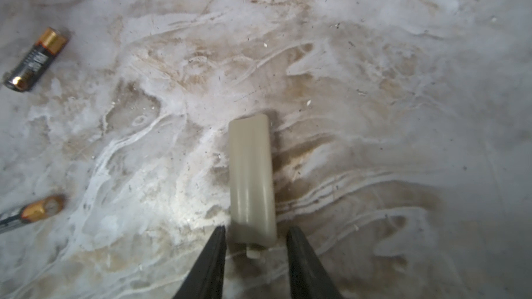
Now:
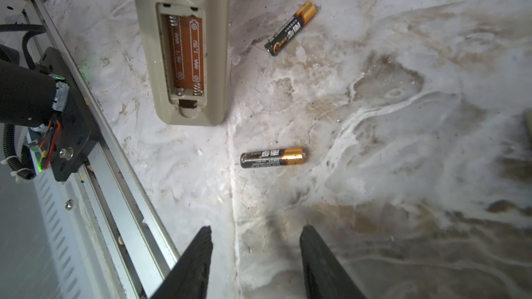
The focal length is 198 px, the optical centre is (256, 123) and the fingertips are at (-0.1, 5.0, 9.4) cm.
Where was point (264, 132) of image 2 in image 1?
[20, 185]
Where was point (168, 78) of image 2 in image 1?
out of view
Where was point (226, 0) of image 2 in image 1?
out of view
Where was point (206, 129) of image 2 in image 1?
out of view
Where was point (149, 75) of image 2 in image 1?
out of view
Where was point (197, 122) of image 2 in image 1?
out of view
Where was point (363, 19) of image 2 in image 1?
[113, 45]
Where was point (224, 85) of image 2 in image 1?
out of view
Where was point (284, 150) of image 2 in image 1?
[27, 206]
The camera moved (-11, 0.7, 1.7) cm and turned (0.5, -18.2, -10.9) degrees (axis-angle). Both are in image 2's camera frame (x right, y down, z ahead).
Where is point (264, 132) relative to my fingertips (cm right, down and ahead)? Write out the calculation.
In image 1: (20, 185)
Lens distortion: small
With the camera's turn undone = (20, 185) rotated by (-0.5, 18.2, 10.9) degrees = (128, 142)
Shift in x = 128 − 264 = -136 px
Pixels from centre = 128 − 256 = -128 px
Depth = (focal length × move right − pixels from centre × move ahead) ÷ shift = (198 × (-11) − (-128) × 1.7) ÷ (-136) = (-2178 − (-217.6)) ÷ (-136) = -1960.4 ÷ (-136) = 14.4 cm
Right of the camera = (x − centre x) × depth ÷ focal length = (264 − 256) × 14.4 ÷ 198 = 0.6 cm
Down from the camera = (y − centre y) × depth ÷ focal length = (132 − 123) × 14.4 ÷ 198 = 0.7 cm
Offset = (right, down, depth) − fingertips = (0.6, 0.7, 14.4) − (-0.1, 5.0, 9.4) = (0.7, -4.3, 5.0) cm
Would closing now pinch that exact spot? no
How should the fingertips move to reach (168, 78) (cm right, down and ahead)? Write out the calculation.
In image 1: out of view, so can't triangulate
Depth ≈ 12.3 cm
Right of the camera ≈ -5.5 cm
Down from the camera ≈ -2.6 cm
Offset = (right, down, depth) − fingertips = (-5.5, -2.6, 12.3) − (-0.1, 5.0, 9.4) = (-5.4, -7.6, 2.9) cm
Would closing now pinch that exact spot? no
